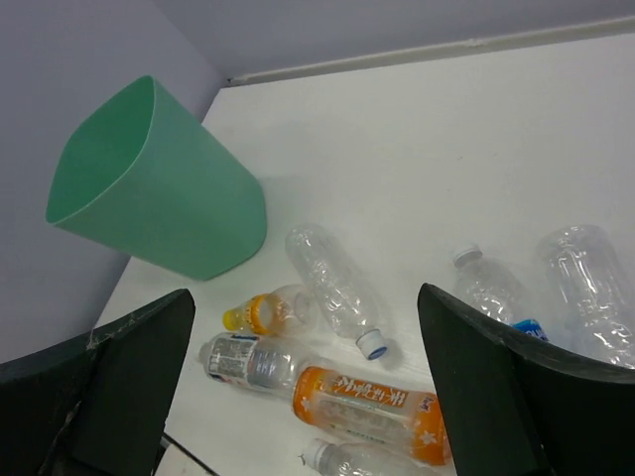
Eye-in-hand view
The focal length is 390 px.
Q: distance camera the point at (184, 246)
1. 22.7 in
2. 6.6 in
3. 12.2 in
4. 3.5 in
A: 1.
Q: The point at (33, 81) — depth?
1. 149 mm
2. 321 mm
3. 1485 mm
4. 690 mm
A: 4.
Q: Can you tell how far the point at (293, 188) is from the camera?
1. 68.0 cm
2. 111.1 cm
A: 1.
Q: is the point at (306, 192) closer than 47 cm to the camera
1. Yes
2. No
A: 2.
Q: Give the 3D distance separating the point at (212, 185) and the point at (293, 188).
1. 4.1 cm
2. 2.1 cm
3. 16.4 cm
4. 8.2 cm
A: 3.
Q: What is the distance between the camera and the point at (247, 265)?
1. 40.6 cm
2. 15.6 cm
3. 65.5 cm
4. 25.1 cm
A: 3.
